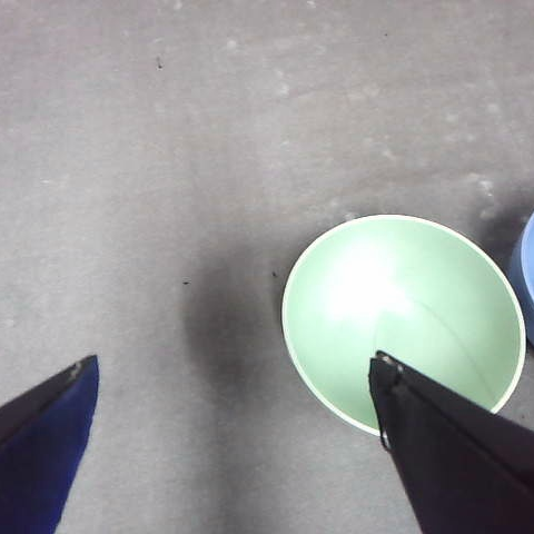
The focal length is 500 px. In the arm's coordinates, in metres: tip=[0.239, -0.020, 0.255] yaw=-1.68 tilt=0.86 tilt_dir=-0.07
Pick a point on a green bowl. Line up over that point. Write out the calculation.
Green bowl: at (401, 286)
Going straight down, the gripper lands at: (253, 480)
Gap right in the picture ≈ 0.117 m
Gap up in the picture ≈ 0.134 m
Picture right, in the arm's axes = (cos(yaw), sin(yaw)) = (cos(-1.68), sin(-1.68)) = (-0.109, -0.994)
Picture up, in the arm's axes = (-sin(yaw), cos(yaw)) = (0.994, -0.109)
Move = gap right × picture right + gap up × picture up = 0.117 × (-0.109, -0.994) + 0.134 × (0.994, -0.109) = (0.120, -0.131) m
Target = tip + move = (0.239, -0.020) + (0.120, -0.131) = (0.359, -0.151) m
Distance to move = √(0.120² + (-0.131)²) = 0.178 m
Already lined up (within 0.02 m)? 0.178 ≥ 0.02, so no
